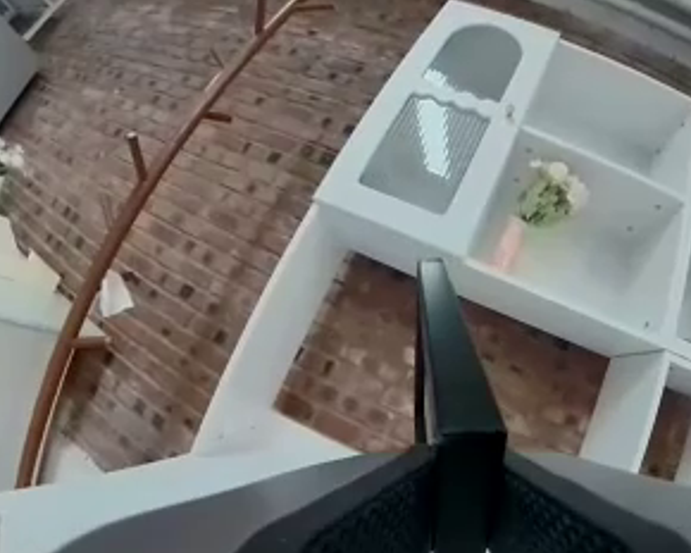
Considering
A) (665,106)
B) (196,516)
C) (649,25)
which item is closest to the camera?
(196,516)

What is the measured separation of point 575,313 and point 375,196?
420 mm

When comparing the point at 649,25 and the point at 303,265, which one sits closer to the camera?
the point at 303,265

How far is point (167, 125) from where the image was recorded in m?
1.29

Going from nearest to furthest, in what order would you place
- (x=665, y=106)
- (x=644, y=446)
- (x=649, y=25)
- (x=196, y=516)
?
(x=196, y=516) → (x=644, y=446) → (x=665, y=106) → (x=649, y=25)

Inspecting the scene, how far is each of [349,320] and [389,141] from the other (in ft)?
1.51

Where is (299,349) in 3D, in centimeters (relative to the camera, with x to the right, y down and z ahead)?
(-11.2, 17.1, 87.3)

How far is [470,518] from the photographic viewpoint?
0.299 ft

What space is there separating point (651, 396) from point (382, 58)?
128.3 centimetres

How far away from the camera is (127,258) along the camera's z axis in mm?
1168

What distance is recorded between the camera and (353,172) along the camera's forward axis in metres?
0.68

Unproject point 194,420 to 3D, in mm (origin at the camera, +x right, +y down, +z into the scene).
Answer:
(-422, 384, 967)

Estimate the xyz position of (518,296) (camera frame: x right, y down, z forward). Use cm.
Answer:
(31.5, 4.0, 61.1)

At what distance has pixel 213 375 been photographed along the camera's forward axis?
0.99 meters

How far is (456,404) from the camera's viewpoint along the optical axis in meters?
0.10

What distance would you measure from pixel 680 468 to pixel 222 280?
4.245ft

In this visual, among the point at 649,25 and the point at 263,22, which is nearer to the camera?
the point at 263,22

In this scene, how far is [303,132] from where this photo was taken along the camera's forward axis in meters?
1.14

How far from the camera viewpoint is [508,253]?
2.059 ft

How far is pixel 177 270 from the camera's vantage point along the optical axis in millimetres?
1105

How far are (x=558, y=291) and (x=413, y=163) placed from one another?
465mm

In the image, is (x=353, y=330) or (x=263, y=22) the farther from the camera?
(x=353, y=330)

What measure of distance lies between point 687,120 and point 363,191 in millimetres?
819
